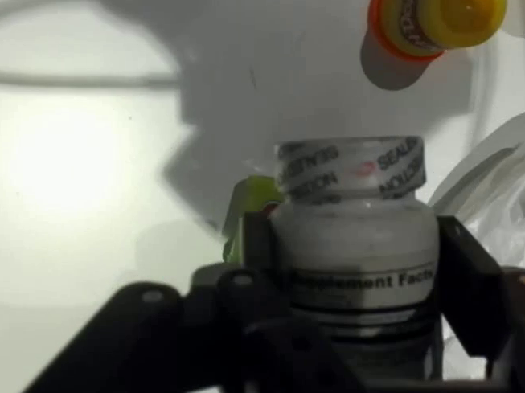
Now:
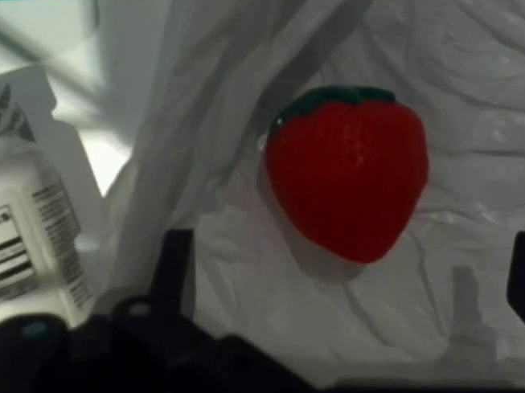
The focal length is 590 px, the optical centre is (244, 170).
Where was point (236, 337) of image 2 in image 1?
on the gripper
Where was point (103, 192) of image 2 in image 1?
hidden
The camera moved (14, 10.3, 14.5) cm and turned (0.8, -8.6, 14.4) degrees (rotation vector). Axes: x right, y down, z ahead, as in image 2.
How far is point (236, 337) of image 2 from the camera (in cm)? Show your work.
Same point in image 1: it moves with the camera, so can't triangulate
Depth by eye ≈ 10.0 cm
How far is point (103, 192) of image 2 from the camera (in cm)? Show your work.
Same point in image 1: hidden, so can't triangulate
Depth by eye ≈ 18.9 cm
